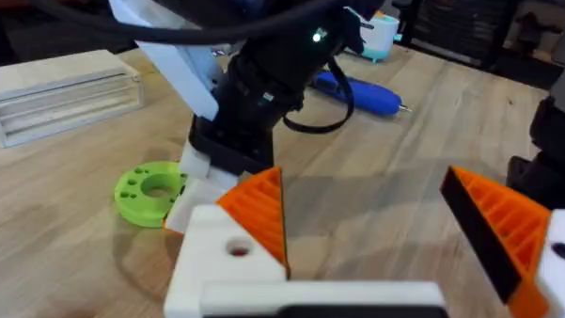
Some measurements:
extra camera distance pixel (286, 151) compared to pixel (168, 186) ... 85 millimeters
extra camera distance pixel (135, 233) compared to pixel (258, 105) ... 87 millimeters
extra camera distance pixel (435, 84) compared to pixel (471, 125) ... 130 millimeters
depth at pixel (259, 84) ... 241 millimeters
